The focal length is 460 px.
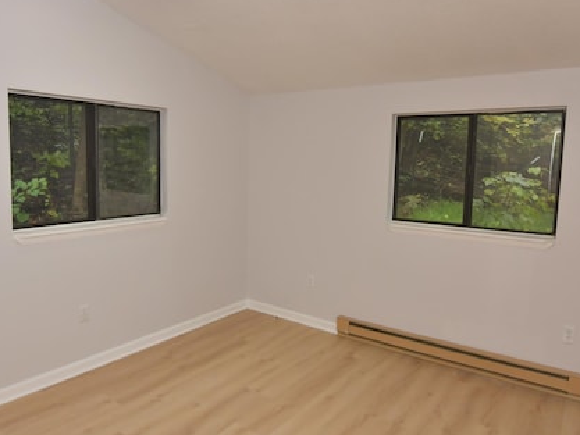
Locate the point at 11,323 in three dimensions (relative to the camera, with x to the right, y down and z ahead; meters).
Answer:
(-1.71, 0.65, 2.81)

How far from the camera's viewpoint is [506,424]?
2749mm

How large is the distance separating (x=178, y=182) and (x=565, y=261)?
9.56 ft

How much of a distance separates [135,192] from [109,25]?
48.5 inches

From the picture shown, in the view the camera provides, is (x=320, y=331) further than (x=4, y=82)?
Yes

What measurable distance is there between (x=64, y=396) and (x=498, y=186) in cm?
329

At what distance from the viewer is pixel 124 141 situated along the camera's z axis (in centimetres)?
350

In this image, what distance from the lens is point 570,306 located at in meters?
3.07

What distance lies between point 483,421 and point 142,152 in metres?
3.04

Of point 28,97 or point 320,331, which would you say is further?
point 320,331

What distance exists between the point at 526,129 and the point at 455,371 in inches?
71.7

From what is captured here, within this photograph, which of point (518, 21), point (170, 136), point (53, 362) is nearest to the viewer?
point (518, 21)

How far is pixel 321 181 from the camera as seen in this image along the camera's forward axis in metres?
4.12

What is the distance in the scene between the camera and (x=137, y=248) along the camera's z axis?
3543 mm

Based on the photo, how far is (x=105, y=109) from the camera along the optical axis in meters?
3.33

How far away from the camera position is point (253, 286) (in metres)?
4.70

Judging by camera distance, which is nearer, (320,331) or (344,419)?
(344,419)

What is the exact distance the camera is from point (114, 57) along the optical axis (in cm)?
319

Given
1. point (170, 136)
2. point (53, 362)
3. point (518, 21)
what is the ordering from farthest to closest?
1. point (170, 136)
2. point (53, 362)
3. point (518, 21)

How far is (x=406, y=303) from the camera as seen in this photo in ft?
12.3

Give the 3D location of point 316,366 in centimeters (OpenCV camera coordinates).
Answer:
(20, 111, 346)

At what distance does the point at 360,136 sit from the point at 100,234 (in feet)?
7.18

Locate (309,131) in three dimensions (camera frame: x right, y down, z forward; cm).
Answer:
(17, -78, 414)
